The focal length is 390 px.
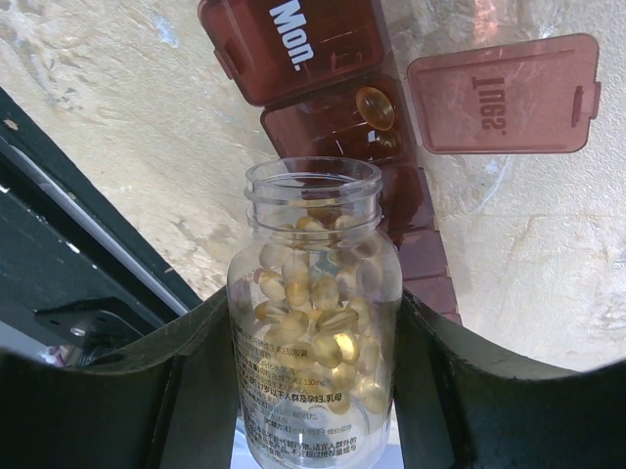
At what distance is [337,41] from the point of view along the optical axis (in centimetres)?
8.6

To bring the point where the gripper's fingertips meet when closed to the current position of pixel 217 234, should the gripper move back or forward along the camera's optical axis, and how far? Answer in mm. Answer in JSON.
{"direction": "forward", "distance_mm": 35}

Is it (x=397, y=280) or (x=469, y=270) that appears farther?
(x=469, y=270)

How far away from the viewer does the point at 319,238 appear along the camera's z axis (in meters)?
0.095

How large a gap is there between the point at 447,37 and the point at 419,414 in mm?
101

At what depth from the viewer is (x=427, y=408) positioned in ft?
0.292

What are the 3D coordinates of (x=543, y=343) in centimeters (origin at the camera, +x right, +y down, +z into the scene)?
(13.1, 6.1, 22.5)

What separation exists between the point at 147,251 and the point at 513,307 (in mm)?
197

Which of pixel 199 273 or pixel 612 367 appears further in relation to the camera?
pixel 199 273

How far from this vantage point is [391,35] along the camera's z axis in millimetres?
106

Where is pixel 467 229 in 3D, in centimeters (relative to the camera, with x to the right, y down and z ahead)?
(6.1, -0.5, 16.1)

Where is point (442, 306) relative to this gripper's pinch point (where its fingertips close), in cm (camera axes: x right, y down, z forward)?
(5.1, 0.9, 0.7)

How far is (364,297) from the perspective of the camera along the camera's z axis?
0.325 feet

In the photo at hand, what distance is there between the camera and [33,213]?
0.183 m

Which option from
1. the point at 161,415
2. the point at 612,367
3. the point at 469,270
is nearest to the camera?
the point at 612,367

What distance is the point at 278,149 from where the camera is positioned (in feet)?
0.369

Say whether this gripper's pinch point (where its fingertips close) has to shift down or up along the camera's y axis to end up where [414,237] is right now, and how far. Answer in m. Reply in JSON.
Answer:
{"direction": "up", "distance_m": 0.019}

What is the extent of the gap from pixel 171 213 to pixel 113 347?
147 millimetres

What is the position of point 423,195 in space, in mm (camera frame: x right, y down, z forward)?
(32, -14, 120)

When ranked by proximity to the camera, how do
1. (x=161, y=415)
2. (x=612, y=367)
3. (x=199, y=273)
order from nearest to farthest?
(x=612, y=367)
(x=161, y=415)
(x=199, y=273)

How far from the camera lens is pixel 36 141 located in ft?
0.572

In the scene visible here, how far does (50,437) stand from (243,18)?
8.4 centimetres

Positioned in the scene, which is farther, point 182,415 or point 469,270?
point 469,270

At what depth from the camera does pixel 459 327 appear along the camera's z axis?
0.095m

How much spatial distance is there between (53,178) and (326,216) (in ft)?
0.547

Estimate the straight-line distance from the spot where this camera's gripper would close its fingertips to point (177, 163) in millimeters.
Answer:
74

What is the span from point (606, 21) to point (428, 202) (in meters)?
0.064
